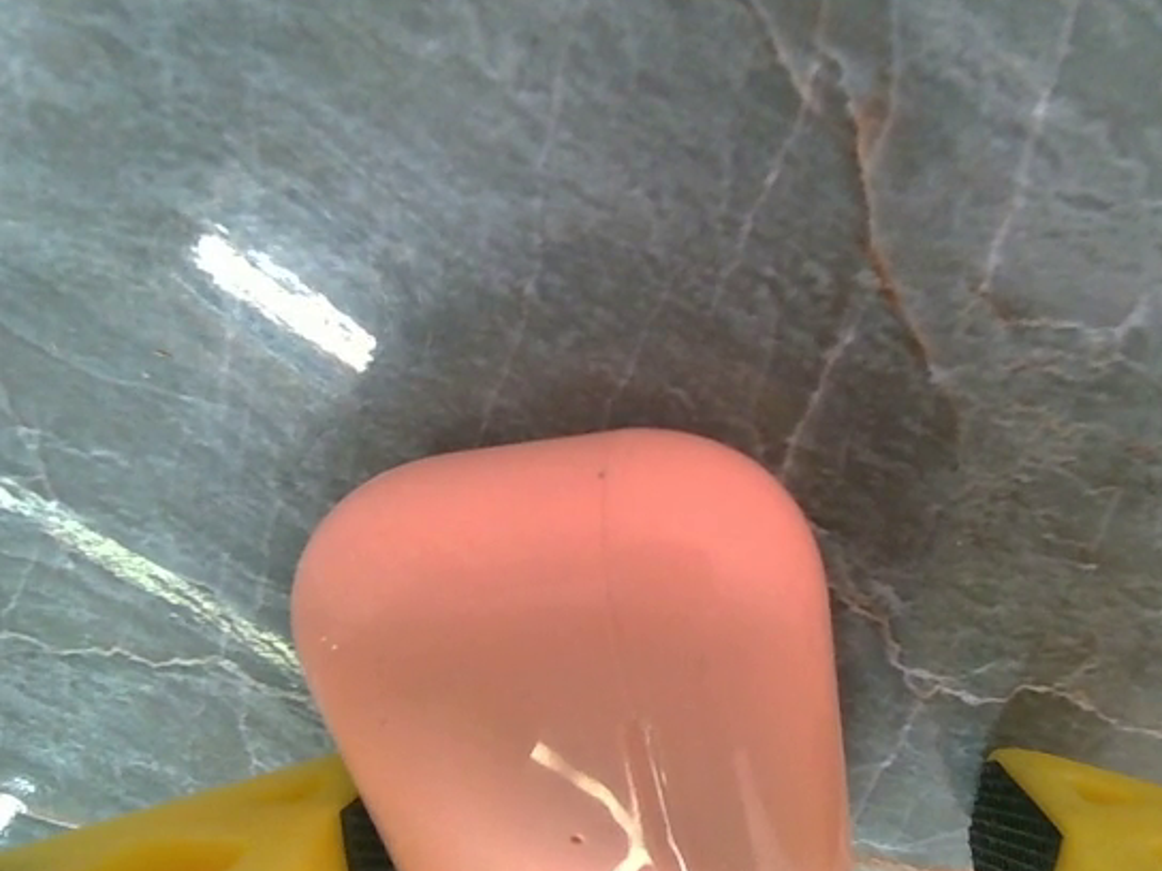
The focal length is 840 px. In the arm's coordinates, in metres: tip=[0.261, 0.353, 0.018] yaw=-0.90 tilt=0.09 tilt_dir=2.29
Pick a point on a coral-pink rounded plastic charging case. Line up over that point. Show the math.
Coral-pink rounded plastic charging case: pixel (577, 716)
Spot straight below the gripper: (695, 787)
Error right in the picture: about -0.007 m
Error up in the picture: about 0.027 m
Picture right, in the arm's axes = (cos(yaw), sin(yaw)) = (cos(-0.90), sin(-0.90)) = (0.622, -0.783)
Picture up, in the arm's axes = (-sin(yaw), cos(yaw)) = (0.783, 0.622)
Move = error right * picture right + error up * picture up = -0.007 * (0.622, -0.783) + 0.027 * (0.783, 0.622) = (0.017, 0.022) m
Goal = tip + move = (0.261, 0.353) + (0.017, 0.022) = (0.278, 0.375) m
Distance to move = sqrt(0.017^2 + 0.022^2) = 0.028 m
Lined up to begin with (within 0.02 m)? 0.028 >= 0.02, so no
